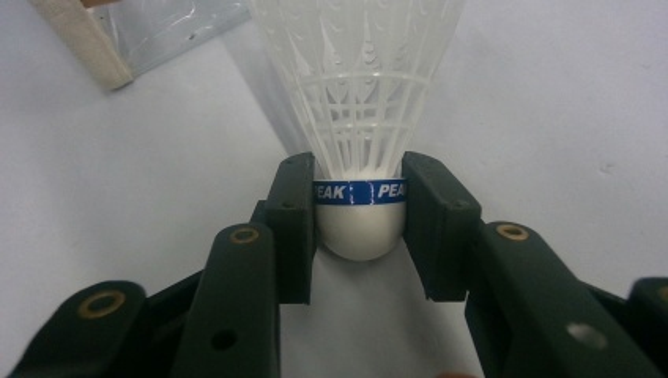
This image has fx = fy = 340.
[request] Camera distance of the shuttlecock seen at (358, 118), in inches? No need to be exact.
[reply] Around 4 in.
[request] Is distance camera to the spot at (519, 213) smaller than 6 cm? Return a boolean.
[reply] False
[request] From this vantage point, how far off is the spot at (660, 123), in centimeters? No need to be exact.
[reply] Around 12 cm.
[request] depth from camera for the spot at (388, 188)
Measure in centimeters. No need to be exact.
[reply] Around 9 cm.
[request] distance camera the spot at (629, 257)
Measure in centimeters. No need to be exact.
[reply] Around 11 cm.
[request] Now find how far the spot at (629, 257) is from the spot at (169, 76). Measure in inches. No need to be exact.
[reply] Around 6 in.
